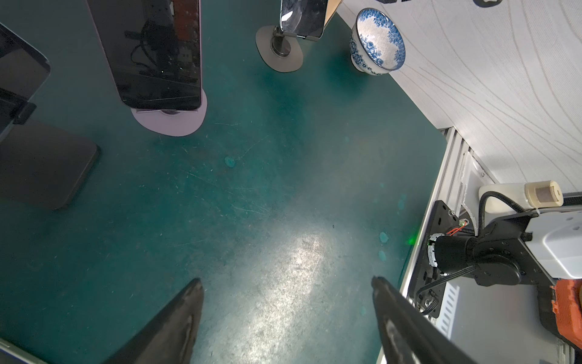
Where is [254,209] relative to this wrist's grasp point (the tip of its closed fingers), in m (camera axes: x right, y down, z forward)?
(-0.045, -0.008, 0.180)

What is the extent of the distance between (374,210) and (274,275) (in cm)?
20.1

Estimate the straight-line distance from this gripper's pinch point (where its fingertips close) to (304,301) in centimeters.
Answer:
21.2

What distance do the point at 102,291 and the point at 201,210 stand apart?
112 mm

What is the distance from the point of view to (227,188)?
0.871 ft

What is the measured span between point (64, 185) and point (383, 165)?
0.441m

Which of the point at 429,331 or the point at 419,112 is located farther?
the point at 419,112

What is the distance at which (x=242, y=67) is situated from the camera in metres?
0.311

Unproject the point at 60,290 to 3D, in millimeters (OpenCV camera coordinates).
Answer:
(-210, 100, 188)

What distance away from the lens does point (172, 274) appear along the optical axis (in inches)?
8.82

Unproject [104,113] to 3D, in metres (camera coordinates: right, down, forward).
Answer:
(-0.207, -0.064, 0.230)

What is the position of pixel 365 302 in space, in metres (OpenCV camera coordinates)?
(0.117, 0.182, 0.310)

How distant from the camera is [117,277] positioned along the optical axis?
0.206 meters

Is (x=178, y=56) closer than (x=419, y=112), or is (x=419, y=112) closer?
(x=178, y=56)

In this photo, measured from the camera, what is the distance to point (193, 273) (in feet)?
0.760

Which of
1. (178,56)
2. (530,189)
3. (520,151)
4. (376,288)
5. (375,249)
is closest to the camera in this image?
(376,288)

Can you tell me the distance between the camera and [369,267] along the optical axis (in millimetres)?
327

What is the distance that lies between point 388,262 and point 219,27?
44.3 centimetres

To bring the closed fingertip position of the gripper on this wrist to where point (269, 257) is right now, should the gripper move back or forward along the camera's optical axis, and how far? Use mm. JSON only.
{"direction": "forward", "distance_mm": 175}

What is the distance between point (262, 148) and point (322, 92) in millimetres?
156

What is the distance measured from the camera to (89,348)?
0.188 metres

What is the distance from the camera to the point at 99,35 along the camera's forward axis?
150mm

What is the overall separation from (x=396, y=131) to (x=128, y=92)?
0.437 metres

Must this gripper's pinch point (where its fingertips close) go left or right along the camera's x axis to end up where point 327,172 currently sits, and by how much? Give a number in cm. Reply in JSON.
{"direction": "right", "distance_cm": 6.5}

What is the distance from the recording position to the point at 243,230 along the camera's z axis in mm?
263

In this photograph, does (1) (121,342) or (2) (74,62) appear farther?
(2) (74,62)

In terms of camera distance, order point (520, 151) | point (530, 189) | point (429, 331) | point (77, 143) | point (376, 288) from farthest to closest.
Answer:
point (520, 151), point (530, 189), point (77, 143), point (376, 288), point (429, 331)
